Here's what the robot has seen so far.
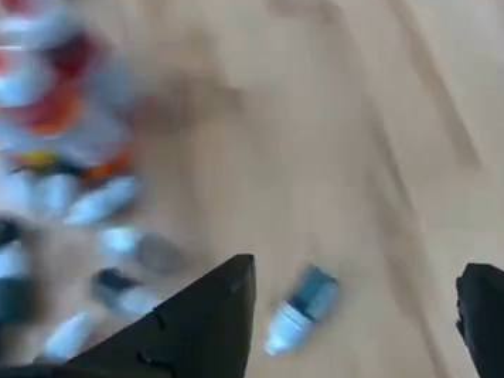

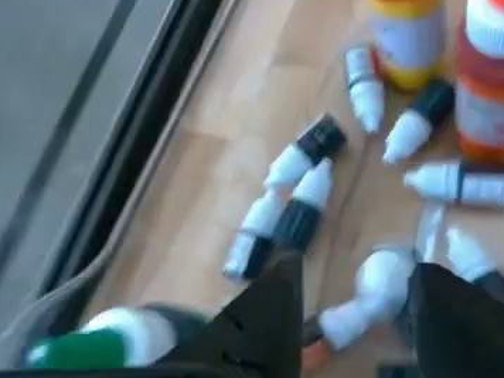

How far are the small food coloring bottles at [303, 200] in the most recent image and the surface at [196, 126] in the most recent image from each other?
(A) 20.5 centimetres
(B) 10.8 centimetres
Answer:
B
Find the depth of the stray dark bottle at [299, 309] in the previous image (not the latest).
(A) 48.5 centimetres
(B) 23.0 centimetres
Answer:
B
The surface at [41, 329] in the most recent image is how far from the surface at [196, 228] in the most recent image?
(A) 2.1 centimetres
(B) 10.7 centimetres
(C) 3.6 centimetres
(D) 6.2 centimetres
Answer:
B
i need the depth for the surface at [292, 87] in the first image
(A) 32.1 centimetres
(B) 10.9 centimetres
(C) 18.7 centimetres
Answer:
A
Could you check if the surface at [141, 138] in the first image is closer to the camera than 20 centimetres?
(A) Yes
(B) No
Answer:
B
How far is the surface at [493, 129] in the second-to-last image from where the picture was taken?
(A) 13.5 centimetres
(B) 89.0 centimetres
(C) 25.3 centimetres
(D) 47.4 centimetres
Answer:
C
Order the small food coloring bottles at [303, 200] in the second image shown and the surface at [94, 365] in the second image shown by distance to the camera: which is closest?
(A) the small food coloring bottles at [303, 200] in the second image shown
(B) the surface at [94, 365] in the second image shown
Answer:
B
